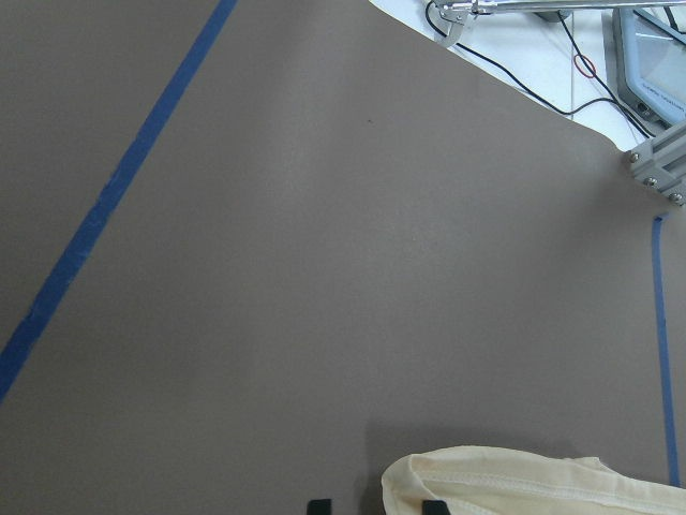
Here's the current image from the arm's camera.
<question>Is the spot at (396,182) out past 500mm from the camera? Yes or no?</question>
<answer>No.</answer>
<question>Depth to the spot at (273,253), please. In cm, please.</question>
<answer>~28cm.</answer>
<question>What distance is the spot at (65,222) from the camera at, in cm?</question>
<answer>~24cm.</answer>
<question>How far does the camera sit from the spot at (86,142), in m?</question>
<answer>~0.26m.</answer>
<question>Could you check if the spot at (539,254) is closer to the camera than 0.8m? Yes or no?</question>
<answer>Yes.</answer>
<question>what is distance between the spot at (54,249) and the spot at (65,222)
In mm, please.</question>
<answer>~15mm.</answer>
